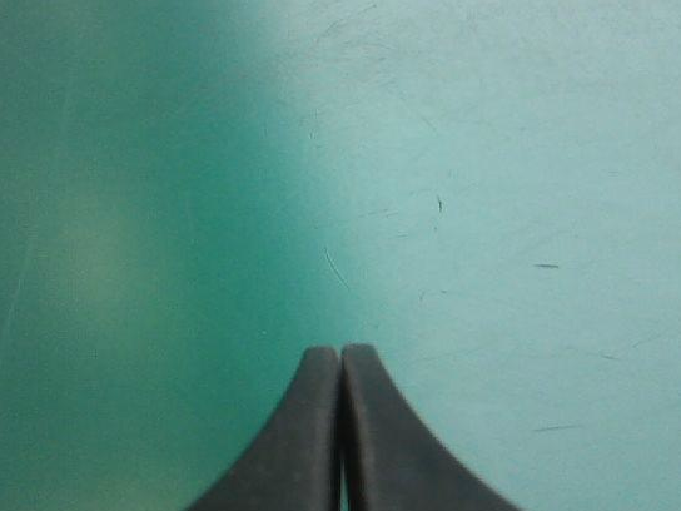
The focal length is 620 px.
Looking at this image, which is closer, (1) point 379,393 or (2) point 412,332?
(1) point 379,393

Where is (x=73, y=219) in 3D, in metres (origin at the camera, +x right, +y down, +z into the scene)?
(-0.126, -0.017, 0.293)

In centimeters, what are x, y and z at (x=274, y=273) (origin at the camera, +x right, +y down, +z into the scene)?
(-2.8, 0.8, 26.7)

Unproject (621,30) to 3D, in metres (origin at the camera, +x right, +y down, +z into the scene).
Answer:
(0.137, -0.110, 0.301)

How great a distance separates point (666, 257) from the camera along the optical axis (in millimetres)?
249

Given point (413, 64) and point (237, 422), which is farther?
point (413, 64)

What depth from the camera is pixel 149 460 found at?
0.24 meters

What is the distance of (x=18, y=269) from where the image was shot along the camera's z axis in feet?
0.93

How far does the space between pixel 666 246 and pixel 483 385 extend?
0.308ft

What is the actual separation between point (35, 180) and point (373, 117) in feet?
0.56

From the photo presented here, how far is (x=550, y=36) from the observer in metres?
0.30

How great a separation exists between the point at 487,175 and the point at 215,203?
0.12 m

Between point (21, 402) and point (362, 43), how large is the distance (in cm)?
23.1

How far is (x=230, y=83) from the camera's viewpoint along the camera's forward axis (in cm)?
31.8

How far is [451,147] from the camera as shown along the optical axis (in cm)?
28.4

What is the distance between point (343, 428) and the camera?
10.0 cm

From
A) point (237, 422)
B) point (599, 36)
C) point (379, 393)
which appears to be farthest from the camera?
point (599, 36)

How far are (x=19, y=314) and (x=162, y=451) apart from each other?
94 millimetres

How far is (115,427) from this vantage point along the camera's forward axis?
0.25 m

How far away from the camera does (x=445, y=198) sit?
27.3 cm

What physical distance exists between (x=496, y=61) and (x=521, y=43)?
17 mm

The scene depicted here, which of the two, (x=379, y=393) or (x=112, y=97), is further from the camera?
(x=112, y=97)

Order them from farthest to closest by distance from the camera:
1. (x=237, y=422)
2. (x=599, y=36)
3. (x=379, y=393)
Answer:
(x=599, y=36) → (x=237, y=422) → (x=379, y=393)
